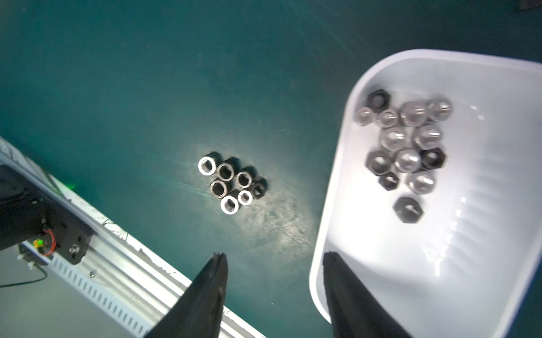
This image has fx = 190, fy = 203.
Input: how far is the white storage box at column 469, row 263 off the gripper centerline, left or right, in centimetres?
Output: right by 20.6 centimetres
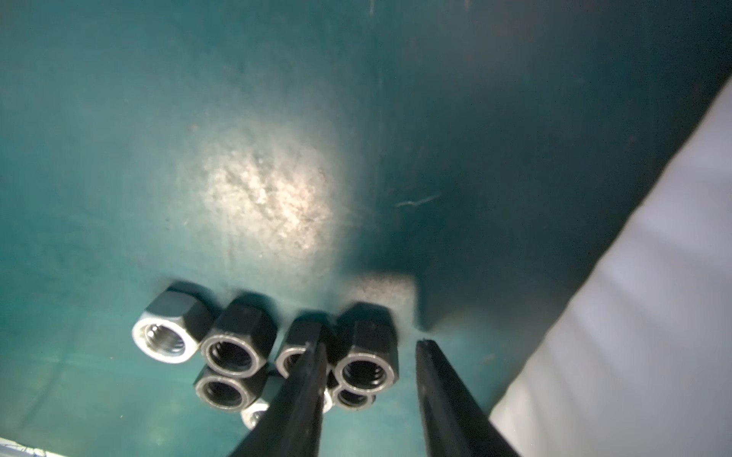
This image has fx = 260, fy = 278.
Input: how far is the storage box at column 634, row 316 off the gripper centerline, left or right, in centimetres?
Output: right by 8.5 centimetres
